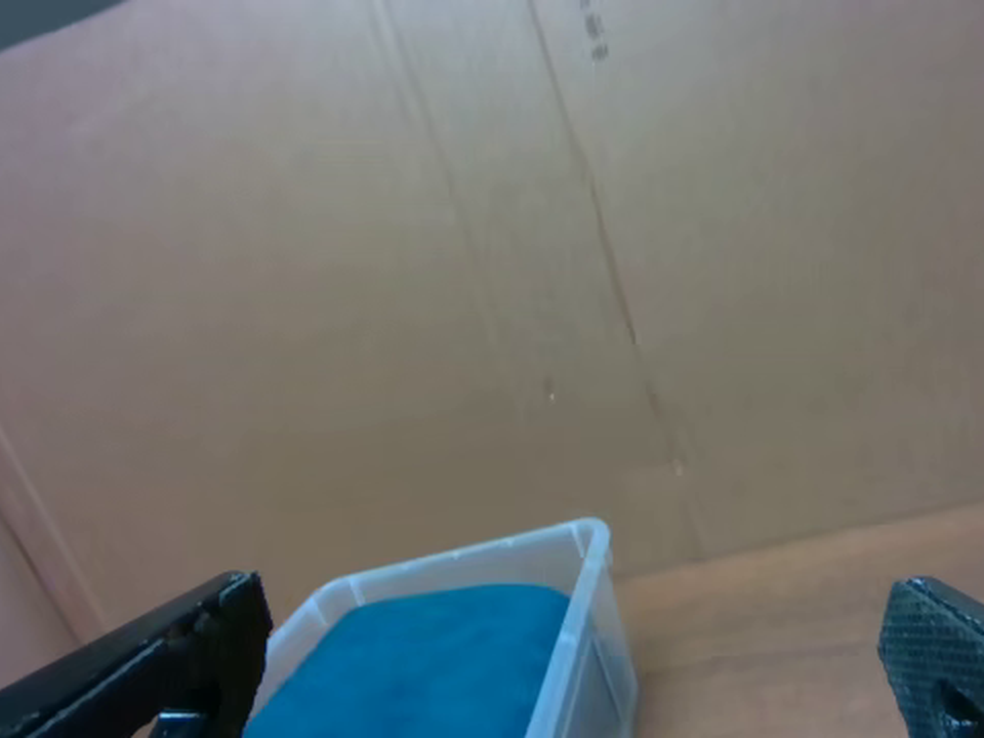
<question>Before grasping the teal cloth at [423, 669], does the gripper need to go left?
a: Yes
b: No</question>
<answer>a</answer>
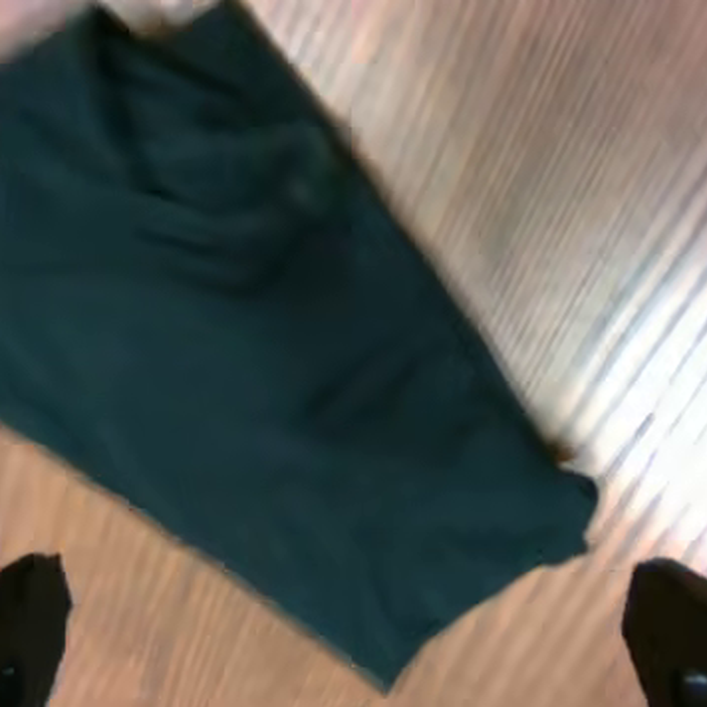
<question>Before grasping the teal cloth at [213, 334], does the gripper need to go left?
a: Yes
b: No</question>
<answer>a</answer>
